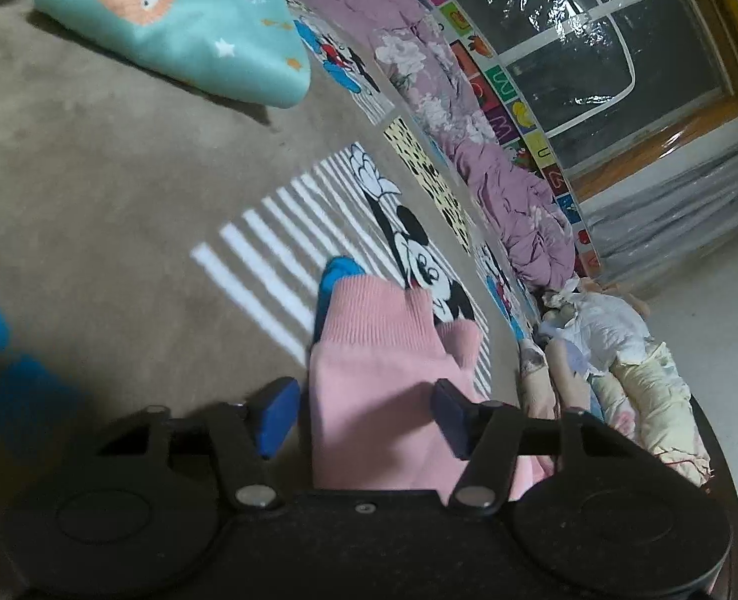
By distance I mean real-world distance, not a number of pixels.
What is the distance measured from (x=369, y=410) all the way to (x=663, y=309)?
213.1 cm

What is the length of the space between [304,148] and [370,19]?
1116 mm

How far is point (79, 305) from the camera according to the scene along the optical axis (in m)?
0.09

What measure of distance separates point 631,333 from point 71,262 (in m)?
1.33

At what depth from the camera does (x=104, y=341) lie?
9.3cm

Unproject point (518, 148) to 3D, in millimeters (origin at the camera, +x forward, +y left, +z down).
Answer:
(1480, -667, -677)

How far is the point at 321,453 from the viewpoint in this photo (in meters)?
0.14

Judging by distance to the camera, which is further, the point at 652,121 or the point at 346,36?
the point at 652,121

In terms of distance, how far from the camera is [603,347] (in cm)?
101.5

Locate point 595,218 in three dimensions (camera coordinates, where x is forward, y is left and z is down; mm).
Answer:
(1584, -1123, -405)

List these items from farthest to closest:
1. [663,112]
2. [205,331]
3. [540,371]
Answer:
[663,112] > [540,371] > [205,331]

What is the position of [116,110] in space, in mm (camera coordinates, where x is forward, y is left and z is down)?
(126, 116, -87)

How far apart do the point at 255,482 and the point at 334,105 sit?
0.45m

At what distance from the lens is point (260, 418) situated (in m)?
0.10

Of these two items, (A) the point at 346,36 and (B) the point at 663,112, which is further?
(B) the point at 663,112

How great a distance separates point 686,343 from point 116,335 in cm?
207.5

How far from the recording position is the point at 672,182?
1348 millimetres

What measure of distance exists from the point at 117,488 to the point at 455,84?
150.3cm

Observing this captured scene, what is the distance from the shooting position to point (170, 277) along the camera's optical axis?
0.411 feet

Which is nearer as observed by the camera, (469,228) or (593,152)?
(469,228)

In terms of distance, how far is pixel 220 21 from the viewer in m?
0.17

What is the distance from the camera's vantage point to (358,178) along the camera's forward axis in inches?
13.89

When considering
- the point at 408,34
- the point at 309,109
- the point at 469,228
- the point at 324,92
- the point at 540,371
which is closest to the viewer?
the point at 309,109
